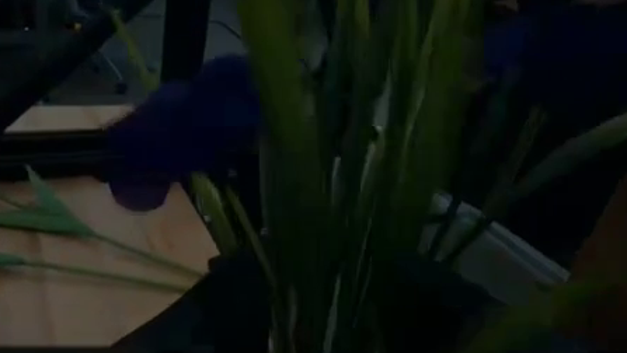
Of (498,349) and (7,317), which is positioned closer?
(498,349)

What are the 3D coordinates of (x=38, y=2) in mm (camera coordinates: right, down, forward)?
(-1477, -939, 2339)

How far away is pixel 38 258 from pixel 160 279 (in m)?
0.10

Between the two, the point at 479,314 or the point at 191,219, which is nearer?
the point at 479,314

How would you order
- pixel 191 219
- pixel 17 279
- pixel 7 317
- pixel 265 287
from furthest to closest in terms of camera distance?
pixel 191 219
pixel 17 279
pixel 7 317
pixel 265 287

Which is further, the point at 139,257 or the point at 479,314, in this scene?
the point at 139,257

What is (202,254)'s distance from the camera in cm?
42.2

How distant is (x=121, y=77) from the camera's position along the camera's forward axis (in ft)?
9.38

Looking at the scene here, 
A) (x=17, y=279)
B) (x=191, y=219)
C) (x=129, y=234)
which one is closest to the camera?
(x=17, y=279)

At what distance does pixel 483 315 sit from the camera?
2.68 inches

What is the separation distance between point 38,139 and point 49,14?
8.006 feet

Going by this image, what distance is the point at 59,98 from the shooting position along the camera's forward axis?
244.0 centimetres

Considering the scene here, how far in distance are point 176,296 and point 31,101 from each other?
24.0 centimetres

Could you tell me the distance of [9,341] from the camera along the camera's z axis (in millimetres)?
297

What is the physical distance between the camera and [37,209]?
0.41m

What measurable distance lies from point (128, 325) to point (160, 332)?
0.31m

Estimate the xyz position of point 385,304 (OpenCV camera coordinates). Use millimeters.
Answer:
(15, 27, 97)

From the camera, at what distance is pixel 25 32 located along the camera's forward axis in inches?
90.62

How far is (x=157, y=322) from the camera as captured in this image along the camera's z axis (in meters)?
0.06

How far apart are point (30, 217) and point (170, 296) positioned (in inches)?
6.19

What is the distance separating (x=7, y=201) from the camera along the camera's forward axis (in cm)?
41.4

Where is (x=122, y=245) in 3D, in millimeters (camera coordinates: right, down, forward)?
(-175, 64, 405)

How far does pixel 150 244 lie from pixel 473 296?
1.270 feet
